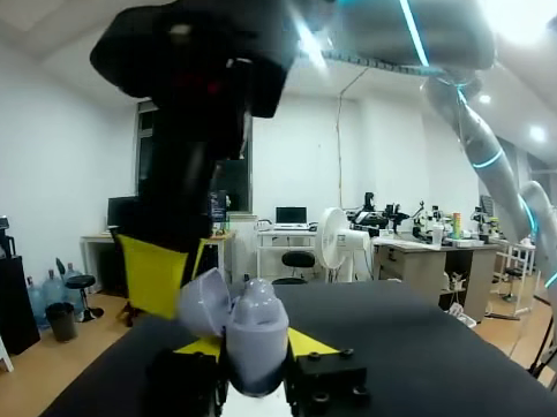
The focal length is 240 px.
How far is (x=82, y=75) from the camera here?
161.7 cm

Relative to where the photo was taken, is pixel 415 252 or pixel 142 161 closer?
pixel 415 252

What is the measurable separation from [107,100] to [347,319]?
3395 mm

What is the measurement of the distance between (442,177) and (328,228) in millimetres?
2379

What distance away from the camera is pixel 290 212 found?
2.617 metres

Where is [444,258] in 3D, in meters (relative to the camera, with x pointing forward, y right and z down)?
(1.375, 1.164, 0.301)

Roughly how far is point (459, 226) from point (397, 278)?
0.701 metres

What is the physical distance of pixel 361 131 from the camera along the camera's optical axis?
2.813 metres

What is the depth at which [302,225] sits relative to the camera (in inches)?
100.45

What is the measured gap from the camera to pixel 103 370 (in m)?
0.215

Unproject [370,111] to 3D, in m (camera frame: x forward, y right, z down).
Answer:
(2.726, 1.164, -1.241)

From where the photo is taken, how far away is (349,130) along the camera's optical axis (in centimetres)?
282.5

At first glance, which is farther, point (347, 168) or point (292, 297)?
point (347, 168)

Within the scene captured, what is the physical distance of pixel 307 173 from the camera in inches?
111.75

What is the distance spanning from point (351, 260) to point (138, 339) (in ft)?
3.732

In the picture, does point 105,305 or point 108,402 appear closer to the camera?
point 108,402

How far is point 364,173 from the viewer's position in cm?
279.0
